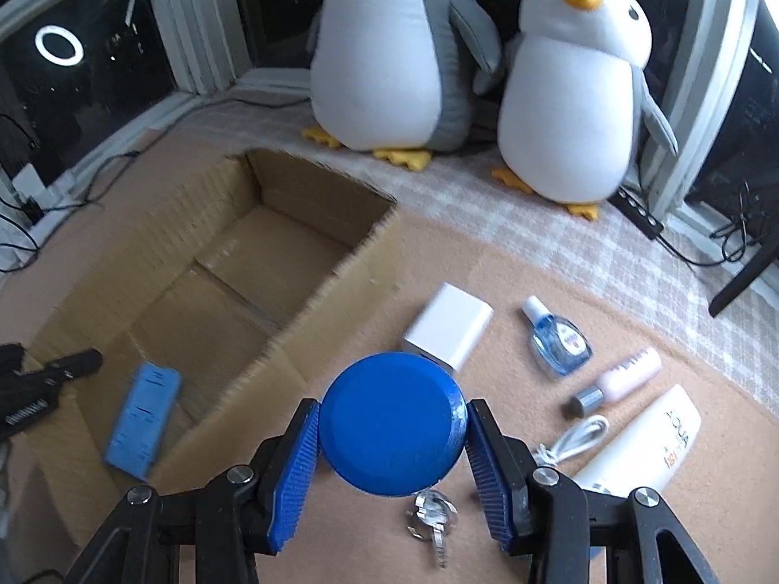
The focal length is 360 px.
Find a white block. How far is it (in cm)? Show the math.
Pixel: (448, 334)
Edge pixels: (421, 312), (474, 345)
Span in pixels = sqrt((474 - 421)**2 + (345 - 312)**2) = 62 px
True span ~ 3.6 cm
Distance from the camera = focal length * true span / span in pixels = 360 * 3.6 / 62 = 20.9 cm
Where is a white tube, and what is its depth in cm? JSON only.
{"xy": [643, 443], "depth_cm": 15.1}
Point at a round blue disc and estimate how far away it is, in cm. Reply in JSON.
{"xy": [390, 423], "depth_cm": 10.1}
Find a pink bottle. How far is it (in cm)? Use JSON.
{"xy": [620, 380], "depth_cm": 18.0}
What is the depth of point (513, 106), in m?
0.24
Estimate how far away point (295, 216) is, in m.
0.27
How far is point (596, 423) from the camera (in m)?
0.17
